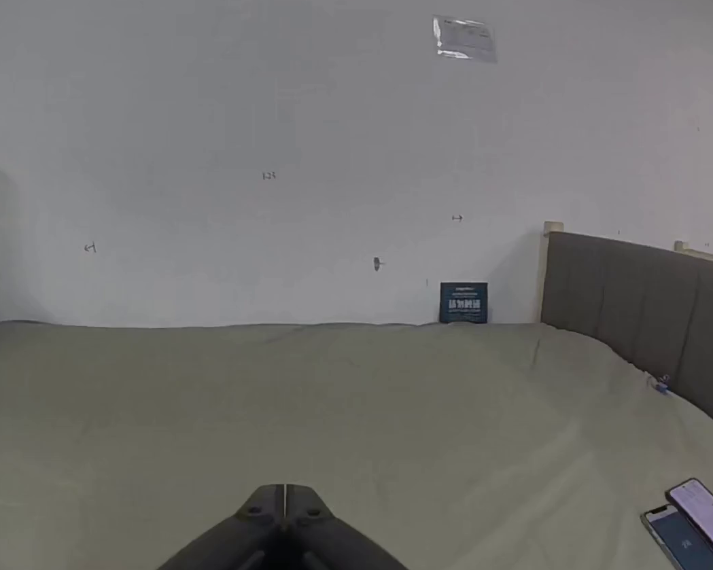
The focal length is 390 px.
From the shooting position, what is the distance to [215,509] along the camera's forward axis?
1.239ft

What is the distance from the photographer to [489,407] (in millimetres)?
655

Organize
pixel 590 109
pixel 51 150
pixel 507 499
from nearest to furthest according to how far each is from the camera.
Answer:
pixel 507 499 → pixel 51 150 → pixel 590 109

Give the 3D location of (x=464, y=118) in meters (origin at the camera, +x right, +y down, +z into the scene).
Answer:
(0.371, -0.552, 1.200)

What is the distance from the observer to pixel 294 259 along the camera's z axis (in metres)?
1.205

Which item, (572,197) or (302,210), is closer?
(302,210)

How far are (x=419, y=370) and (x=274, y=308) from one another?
57.1 cm

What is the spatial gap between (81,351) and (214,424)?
57.5 centimetres

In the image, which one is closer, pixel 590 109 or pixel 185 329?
pixel 185 329

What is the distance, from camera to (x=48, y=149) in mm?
1015

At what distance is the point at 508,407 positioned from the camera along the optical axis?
652mm

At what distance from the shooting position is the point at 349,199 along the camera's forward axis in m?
1.198

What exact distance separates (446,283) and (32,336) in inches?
53.86

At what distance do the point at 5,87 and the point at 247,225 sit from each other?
3.800ft

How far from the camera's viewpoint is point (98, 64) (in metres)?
0.994

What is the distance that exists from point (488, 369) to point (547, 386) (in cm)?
14.3

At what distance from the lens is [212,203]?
3.742ft

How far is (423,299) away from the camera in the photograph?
4.213ft

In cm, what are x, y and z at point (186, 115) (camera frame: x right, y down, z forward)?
(-51.8, -55.5, 108.1)

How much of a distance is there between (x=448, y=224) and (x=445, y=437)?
0.827 metres

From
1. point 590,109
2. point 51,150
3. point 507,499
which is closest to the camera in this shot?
point 507,499

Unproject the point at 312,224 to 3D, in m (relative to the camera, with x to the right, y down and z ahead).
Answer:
(-0.135, -0.190, 1.195)

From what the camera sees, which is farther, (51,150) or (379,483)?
(51,150)
